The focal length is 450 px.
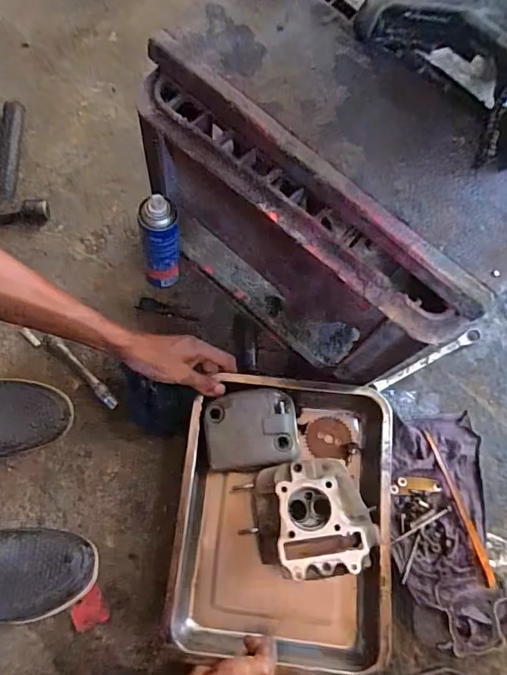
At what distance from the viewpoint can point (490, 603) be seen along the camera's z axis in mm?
602

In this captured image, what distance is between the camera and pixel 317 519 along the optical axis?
1.673ft

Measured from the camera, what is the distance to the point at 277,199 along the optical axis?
47.1 cm

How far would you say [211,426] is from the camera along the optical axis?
1.877ft

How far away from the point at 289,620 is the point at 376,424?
0.292 meters

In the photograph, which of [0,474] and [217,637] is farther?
[0,474]

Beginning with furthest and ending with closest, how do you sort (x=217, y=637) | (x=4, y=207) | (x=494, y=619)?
(x=4, y=207) > (x=494, y=619) > (x=217, y=637)

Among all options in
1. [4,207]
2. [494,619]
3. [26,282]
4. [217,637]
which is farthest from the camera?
[4,207]

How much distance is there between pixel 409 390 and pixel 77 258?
553 mm

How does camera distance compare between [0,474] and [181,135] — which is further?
[0,474]

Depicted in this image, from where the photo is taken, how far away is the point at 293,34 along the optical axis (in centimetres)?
49.9

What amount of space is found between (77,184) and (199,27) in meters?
0.353

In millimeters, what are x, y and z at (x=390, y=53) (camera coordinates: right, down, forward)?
(142, -295, 517)

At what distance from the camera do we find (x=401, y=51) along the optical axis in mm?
519

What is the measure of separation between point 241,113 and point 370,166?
0.135 m

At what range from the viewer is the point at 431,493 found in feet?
2.131

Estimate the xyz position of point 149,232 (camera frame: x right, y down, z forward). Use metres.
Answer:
(-0.130, -0.128, 0.571)

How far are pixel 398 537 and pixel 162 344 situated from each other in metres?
0.418

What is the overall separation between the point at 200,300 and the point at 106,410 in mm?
220

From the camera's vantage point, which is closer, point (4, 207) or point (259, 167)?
point (259, 167)

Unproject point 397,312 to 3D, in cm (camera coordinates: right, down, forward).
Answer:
(13.6, -2.2, 44.5)

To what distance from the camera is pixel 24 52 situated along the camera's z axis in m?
0.820

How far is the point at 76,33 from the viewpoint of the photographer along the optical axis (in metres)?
0.846
